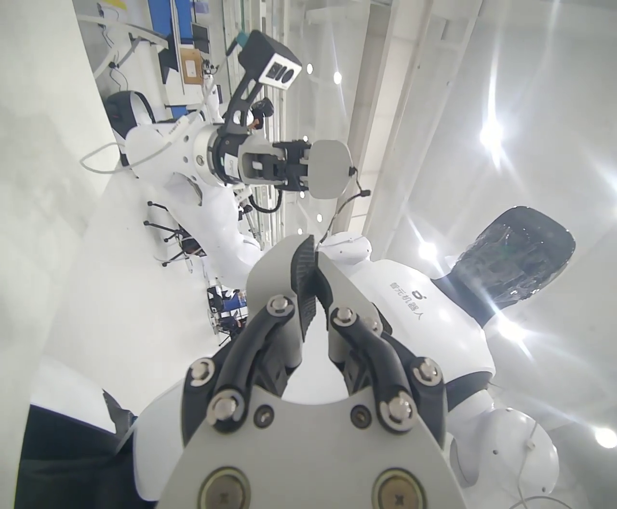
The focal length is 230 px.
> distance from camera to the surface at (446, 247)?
14.4 ft
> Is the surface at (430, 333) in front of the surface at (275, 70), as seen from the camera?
No
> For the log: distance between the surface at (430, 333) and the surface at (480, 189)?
14.2 ft
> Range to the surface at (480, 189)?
12.0 ft
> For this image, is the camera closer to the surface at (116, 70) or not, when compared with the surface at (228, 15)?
Yes
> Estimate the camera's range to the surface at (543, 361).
9.5 ft
